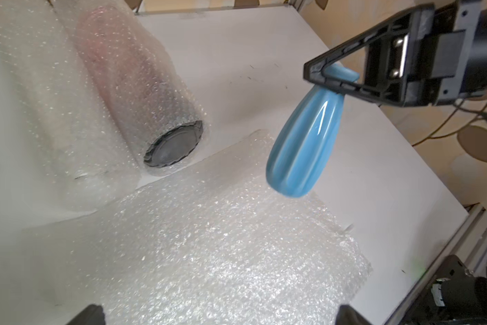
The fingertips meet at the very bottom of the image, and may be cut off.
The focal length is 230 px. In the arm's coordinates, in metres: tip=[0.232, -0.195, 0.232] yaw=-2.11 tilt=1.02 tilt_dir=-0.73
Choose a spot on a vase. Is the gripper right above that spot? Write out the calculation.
Vase: pixel (301, 148)
Spot straight below the gripper: (165, 323)
Gap right in the image ≈ 0.102 m
Gap up in the image ≈ 0.141 m
Image right, in the arm's axes = (cos(yaw), sin(yaw)) = (cos(-2.11), sin(-2.11)) = (-0.513, -0.858)
Image up, in the arm's axes = (-sin(yaw), cos(yaw)) = (0.858, -0.513)
Move = gap right × image right + gap up × image up = 0.102 × (-0.513, -0.858) + 0.141 × (0.858, -0.513) = (0.069, -0.160) m
New position = tip + move = (0.232, -0.195) + (0.069, -0.160) = (0.301, -0.355) m
Distance to move = √(0.069² + (-0.160)²) = 0.174 m
Lined up (within 0.02 m)? 0.174 ≥ 0.02, so no
